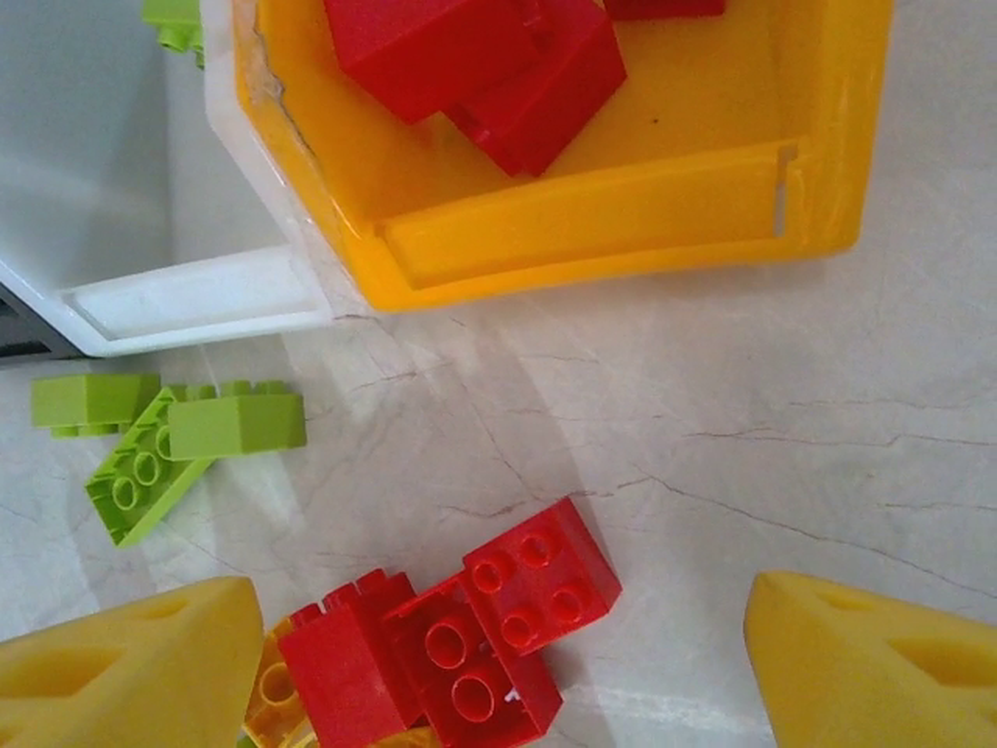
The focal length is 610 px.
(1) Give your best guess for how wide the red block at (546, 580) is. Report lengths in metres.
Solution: 0.038 m.
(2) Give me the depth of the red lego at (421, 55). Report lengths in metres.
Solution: 0.134 m.
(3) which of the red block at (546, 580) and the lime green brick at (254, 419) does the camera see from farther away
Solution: The lime green brick.
